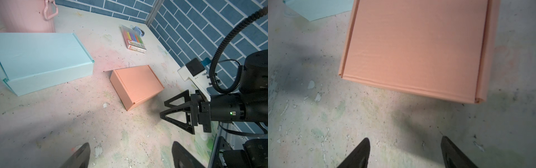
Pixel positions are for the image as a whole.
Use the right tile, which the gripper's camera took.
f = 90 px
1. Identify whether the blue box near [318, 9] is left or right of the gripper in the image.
Left.
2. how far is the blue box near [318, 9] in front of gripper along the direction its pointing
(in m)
0.176 m.
